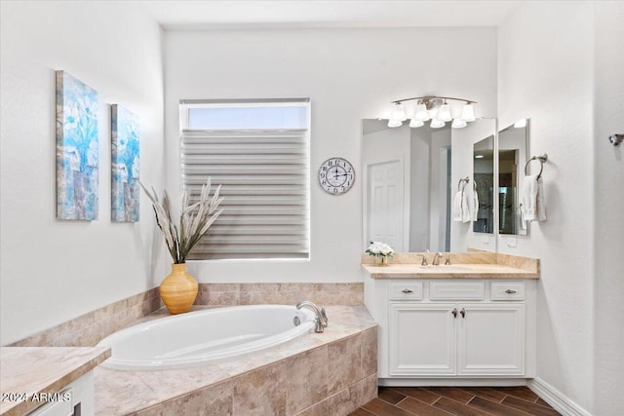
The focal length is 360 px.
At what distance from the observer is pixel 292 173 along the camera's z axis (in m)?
3.24

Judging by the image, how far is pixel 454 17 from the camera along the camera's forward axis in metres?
3.03

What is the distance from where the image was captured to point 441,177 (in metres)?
3.17

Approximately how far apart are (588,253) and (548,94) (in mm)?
1125

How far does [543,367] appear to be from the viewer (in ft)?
8.35

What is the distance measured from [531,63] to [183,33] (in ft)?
9.37

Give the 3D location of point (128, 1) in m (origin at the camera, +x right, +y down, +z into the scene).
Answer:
(-1.31, -1.48, 2.60)

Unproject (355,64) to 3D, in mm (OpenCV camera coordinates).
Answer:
(384, -1268, 3215)

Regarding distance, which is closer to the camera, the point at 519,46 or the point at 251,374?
the point at 251,374

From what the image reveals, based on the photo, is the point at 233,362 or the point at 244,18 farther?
the point at 244,18

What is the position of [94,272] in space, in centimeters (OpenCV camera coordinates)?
(-130, 38, 217)

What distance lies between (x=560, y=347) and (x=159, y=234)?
3054mm

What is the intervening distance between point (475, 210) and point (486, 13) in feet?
5.35

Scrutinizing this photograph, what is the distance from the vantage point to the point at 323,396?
220cm

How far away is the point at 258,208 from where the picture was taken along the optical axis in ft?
10.7

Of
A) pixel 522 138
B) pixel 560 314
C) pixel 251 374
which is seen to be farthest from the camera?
pixel 522 138

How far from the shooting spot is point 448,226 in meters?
3.16

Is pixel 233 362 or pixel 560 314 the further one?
pixel 560 314

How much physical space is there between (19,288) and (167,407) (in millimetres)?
840

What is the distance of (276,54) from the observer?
321 cm

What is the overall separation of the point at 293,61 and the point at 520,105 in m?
1.90

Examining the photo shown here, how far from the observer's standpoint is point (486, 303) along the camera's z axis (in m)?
2.66

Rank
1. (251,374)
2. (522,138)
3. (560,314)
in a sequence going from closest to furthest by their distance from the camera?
(251,374)
(560,314)
(522,138)
